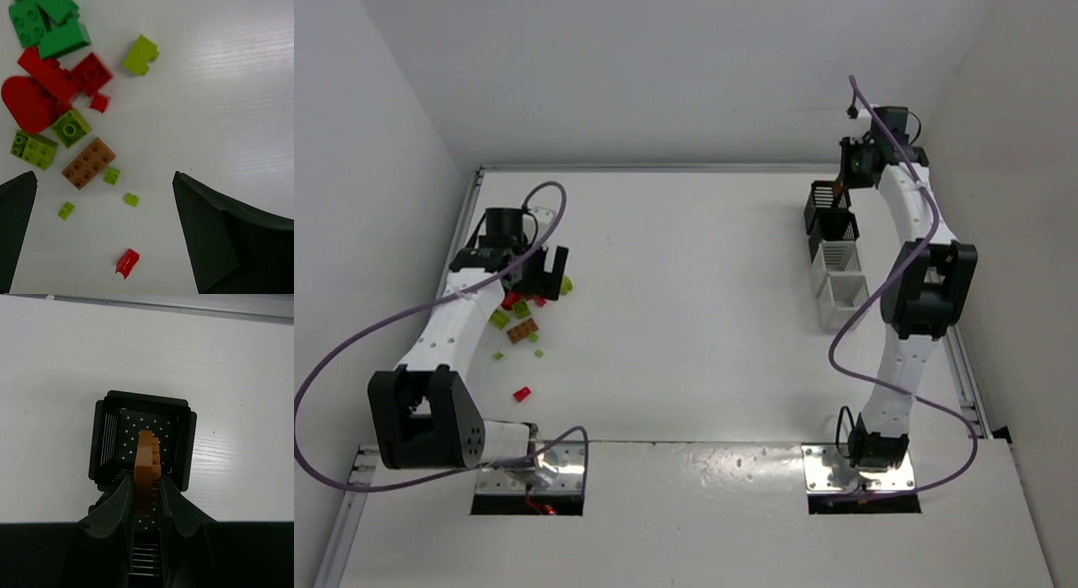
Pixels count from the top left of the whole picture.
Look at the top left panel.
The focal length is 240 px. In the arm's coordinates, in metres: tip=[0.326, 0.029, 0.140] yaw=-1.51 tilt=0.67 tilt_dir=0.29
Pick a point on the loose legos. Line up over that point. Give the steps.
Loose legos: at (54, 85)
Where the gripper would land: (128, 138)
Offset right in the picture ~ -0.071 m
Offset up in the picture ~ 0.058 m
Picture right, in the arm's axes = (cos(yaw), sin(yaw)) = (cos(-1.51), sin(-1.51)) = (0.061, -0.998)
Picture up, in the arm's axes = (-sin(yaw), cos(yaw)) = (0.998, 0.061)
Move = offset right * picture right + offset up * picture up = -0.071 * (0.061, -0.998) + 0.058 * (0.998, 0.061) = (0.054, 0.074) m
Target = tip + move = (0.326, 0.029) + (0.054, 0.074) = (0.380, 0.103) m
Length of the move = sqrt(0.054**2 + 0.074**2) = 0.092 m
Already lined up (within 0.02 m)? 0.092 >= 0.02, so no
